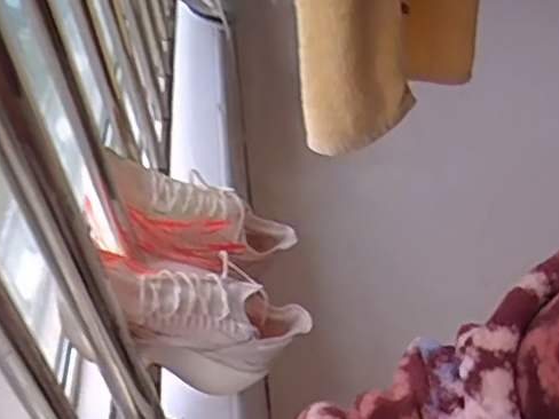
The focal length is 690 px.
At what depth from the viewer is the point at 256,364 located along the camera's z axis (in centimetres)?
74.4

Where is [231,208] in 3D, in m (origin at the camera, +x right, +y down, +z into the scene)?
(-0.055, -0.001, 0.804)

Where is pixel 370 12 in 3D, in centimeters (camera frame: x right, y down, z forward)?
(9.1, -19.6, 68.8)

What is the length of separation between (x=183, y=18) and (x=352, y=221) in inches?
27.47

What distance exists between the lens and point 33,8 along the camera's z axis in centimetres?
54.3

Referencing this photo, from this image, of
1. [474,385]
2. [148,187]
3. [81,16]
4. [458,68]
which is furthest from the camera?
[458,68]

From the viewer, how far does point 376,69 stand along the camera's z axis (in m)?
0.736

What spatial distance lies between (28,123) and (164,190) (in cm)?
33.8

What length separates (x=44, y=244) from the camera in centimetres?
51.1

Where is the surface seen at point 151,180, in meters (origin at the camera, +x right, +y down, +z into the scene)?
(-0.144, -0.033, 0.782)

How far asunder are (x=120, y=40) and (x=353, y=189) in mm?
1005

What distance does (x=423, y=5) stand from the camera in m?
0.932

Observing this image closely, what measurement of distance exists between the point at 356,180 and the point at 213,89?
0.463m

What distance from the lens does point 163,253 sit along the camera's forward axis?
77.3cm

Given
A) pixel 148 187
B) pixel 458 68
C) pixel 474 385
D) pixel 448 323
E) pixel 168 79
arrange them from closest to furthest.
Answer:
pixel 474 385
pixel 148 187
pixel 458 68
pixel 168 79
pixel 448 323

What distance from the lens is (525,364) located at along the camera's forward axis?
28.2cm

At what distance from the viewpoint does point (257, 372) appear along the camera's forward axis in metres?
0.755

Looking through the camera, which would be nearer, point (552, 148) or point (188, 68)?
point (552, 148)

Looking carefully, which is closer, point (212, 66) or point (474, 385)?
point (474, 385)

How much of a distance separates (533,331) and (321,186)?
4.944ft

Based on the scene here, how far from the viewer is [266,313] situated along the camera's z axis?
0.767 metres

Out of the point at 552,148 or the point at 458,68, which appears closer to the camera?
the point at 458,68

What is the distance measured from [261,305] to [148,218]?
157mm
